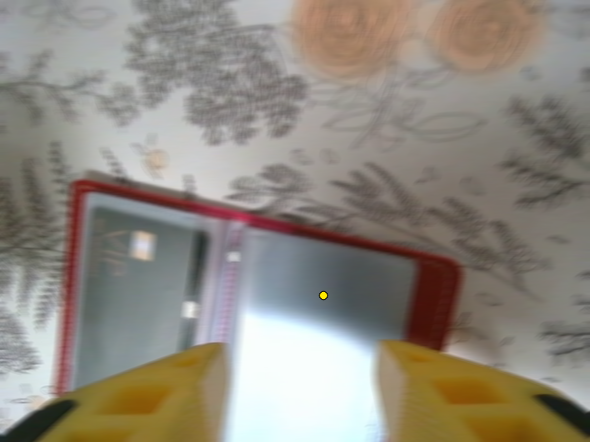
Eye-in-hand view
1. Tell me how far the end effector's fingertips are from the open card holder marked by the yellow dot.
1.6 in from the fingertips.
